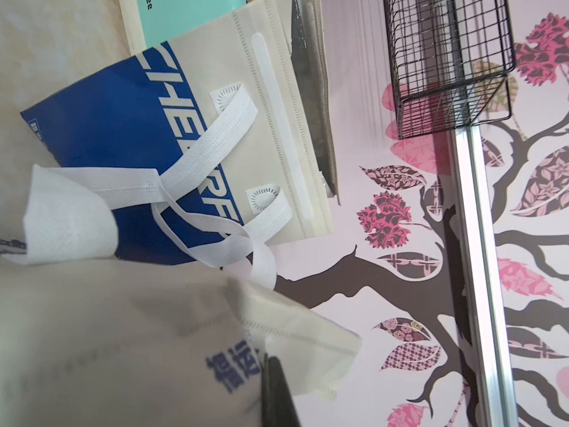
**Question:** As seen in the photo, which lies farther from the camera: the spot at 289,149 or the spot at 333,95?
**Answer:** the spot at 333,95

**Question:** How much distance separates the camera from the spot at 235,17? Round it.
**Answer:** ~19 cm

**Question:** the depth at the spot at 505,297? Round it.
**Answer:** ~41 cm

